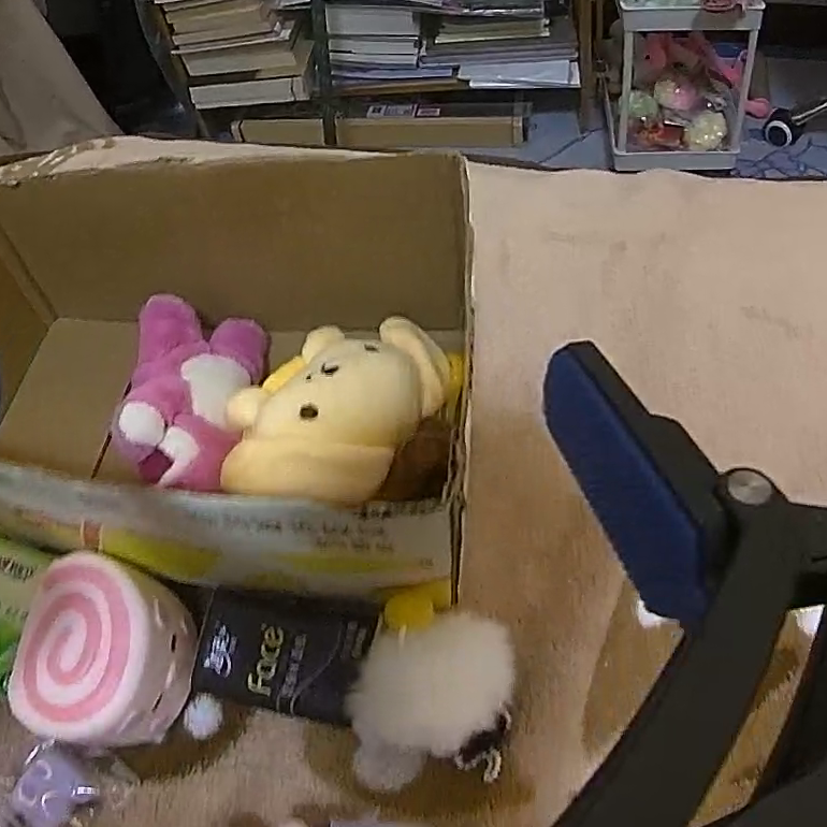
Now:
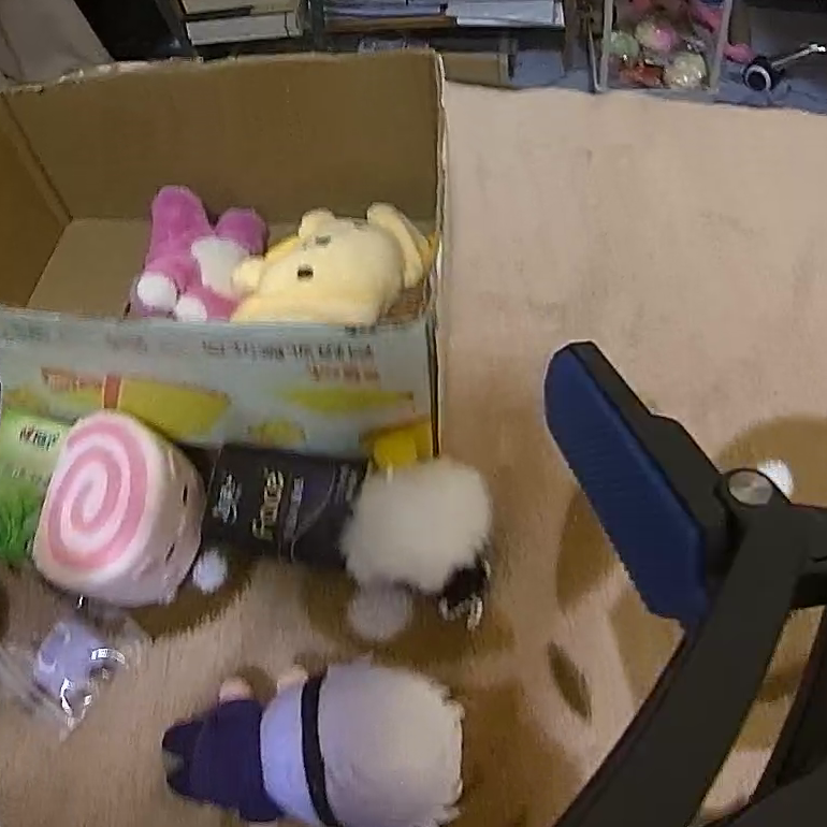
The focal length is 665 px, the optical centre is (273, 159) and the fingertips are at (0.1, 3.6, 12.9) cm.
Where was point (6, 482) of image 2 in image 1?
out of view
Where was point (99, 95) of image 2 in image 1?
[83, 190]
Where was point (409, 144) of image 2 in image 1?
[431, 259]
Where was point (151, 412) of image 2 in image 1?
[136, 554]
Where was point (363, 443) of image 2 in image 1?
[374, 595]
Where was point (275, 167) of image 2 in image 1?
[279, 274]
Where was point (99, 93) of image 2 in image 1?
[83, 189]
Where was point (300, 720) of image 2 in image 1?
out of view
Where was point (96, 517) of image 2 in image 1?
[74, 668]
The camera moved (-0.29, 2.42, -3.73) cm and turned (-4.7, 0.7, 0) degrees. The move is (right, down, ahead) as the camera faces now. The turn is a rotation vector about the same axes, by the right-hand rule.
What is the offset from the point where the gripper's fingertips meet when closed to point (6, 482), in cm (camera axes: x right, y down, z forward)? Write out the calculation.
In image 1: out of view, so can't triangulate
Estimated depth ≈ 25.8 cm
Right of the camera ≈ -12.1 cm
Down from the camera ≈ 14.7 cm
From the fingertips = (right, down, depth) - fingertips = (-12.1, 14.7, 25.8) - (0.1, 3.6, 12.9) = (-12.2, 11.1, 12.9) cm
Between the fingers? no
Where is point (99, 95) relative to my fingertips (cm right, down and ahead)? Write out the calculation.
In image 1: (83, 190)
Lens distortion: too large to triangulate
Estimated depth ≈ 33.3 cm
Right of the camera ≈ -9.0 cm
Down from the camera ≈ -3.3 cm
From the fingertips = (right, down, depth) - fingertips = (-9.0, -3.3, 33.3) - (0.1, 3.6, 12.9) = (-9.1, -6.9, 20.4) cm
Between the fingers? no
